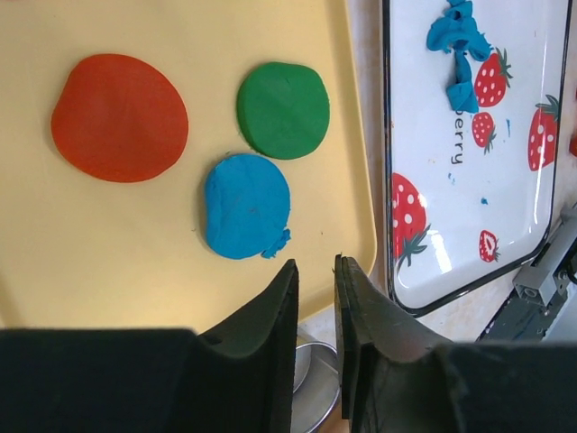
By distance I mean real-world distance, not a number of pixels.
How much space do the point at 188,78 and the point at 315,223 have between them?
0.122 metres

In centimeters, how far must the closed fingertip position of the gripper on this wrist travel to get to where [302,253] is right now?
12.3

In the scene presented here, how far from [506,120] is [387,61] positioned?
0.185m

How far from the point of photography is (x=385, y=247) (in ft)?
0.990

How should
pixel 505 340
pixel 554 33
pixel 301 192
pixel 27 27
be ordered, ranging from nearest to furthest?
pixel 27 27
pixel 301 192
pixel 554 33
pixel 505 340

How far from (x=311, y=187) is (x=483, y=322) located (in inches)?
11.48

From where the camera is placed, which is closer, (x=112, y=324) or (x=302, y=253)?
(x=112, y=324)

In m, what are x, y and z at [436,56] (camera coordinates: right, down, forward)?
(0.120, -0.130, 0.305)

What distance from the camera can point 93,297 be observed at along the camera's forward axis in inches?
8.22

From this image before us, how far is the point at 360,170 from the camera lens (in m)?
0.282

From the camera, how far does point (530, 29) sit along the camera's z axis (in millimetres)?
365

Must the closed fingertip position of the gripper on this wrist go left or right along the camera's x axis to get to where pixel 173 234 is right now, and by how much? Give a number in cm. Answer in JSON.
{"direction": "left", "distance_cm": 7.7}

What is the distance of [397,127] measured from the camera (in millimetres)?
297

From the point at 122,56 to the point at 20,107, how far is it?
49 millimetres

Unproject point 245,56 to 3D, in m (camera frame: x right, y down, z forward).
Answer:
(-0.024, -0.092, 0.227)

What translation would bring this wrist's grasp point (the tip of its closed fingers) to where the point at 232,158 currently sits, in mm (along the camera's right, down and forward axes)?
(-45, -53, 79)

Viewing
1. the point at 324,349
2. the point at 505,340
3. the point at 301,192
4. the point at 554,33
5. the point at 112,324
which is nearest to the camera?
the point at 112,324

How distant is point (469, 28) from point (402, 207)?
0.156 meters

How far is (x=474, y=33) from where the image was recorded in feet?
1.014

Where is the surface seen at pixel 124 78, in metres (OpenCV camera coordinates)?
(-0.079, -0.067, 0.195)

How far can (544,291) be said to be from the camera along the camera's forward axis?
0.423 m

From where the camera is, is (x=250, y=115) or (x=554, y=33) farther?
(x=554, y=33)

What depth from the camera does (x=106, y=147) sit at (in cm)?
19.6

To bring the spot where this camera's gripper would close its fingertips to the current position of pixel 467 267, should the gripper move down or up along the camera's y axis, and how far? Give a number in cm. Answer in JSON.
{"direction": "down", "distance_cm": 3.2}

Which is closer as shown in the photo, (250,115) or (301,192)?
(250,115)

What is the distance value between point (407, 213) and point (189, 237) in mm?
181

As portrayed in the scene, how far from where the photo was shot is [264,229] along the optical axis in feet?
0.816
